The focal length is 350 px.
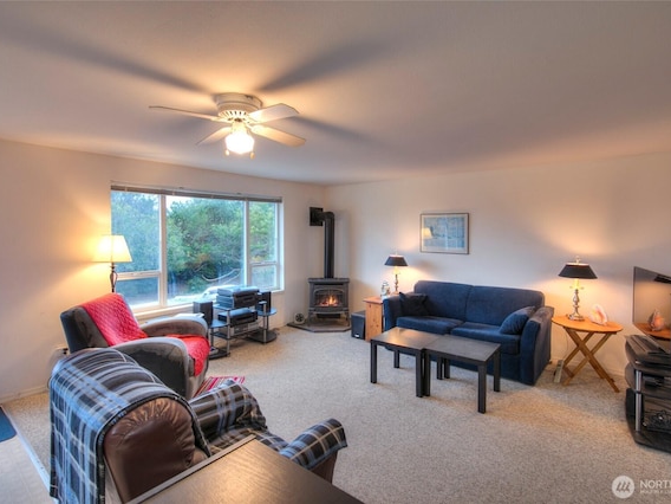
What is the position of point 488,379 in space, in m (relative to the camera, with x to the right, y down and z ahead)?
(1.65, 1.37, 3.77)

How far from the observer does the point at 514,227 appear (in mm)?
4491

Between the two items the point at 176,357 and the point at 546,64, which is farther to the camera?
the point at 176,357

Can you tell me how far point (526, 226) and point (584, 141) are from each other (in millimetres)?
1418

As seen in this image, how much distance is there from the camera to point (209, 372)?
4.01m

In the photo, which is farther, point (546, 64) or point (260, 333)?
point (260, 333)

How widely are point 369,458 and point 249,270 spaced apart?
11.7 ft

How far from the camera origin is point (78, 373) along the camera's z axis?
1428 mm

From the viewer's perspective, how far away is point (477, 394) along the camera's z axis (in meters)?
3.20

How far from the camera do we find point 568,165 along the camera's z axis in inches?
160

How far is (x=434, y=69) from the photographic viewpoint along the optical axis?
1829 mm

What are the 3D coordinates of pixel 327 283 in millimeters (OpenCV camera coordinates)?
(-121, 521, 5871)

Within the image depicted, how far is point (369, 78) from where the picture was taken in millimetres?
1940

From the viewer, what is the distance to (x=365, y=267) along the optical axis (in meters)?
6.01

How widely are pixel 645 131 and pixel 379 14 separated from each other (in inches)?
111

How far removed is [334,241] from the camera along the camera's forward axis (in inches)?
250

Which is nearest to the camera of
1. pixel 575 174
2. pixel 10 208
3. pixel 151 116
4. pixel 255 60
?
pixel 255 60

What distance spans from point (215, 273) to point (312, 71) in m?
3.78

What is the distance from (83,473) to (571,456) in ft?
9.33

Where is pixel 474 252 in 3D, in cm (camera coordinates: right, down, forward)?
(192, 1, 483)

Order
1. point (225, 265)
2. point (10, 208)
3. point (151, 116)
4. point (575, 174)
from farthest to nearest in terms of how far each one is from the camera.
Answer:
point (225, 265) → point (575, 174) → point (10, 208) → point (151, 116)

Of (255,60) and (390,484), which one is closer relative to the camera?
(255,60)

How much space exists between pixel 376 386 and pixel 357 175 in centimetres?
294
